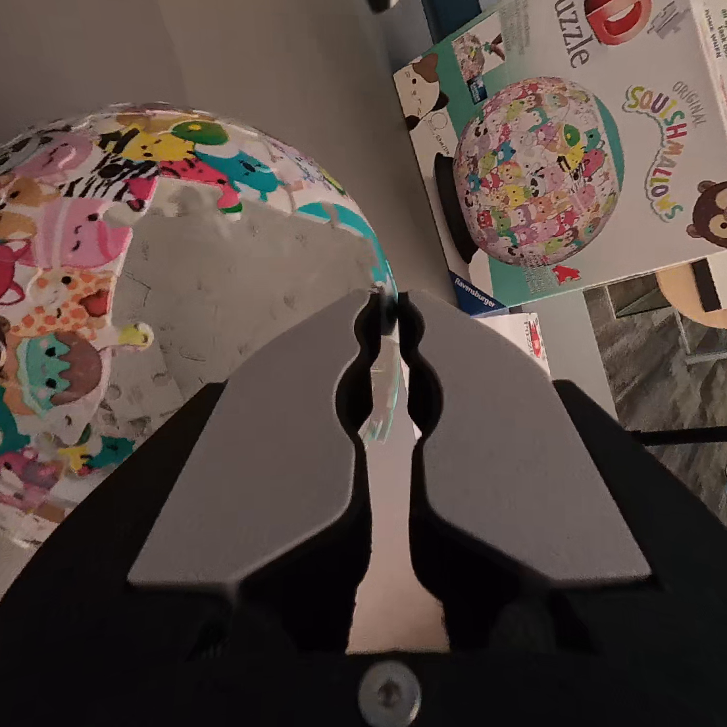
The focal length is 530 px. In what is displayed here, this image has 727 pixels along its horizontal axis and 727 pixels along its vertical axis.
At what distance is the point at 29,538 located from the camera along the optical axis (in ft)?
0.405

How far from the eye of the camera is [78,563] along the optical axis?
0.071 meters

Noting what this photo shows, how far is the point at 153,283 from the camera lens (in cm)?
10.4

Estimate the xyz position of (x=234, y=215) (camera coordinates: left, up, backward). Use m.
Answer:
(0.027, 0.033, -0.113)

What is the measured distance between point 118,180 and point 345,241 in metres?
0.052

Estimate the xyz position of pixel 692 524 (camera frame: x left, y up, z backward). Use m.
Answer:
(-0.044, -0.021, -0.070)

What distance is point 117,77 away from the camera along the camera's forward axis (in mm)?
234

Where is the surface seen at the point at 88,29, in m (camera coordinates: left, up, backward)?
(0.119, 0.147, -0.228)

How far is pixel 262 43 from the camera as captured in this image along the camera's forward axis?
29.7 centimetres

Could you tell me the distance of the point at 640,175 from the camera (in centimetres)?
28.9

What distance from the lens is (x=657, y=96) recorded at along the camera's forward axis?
273mm

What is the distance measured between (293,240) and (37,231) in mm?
49

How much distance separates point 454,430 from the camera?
8.6 centimetres

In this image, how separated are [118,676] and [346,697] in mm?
25

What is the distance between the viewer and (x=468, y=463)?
0.080 m
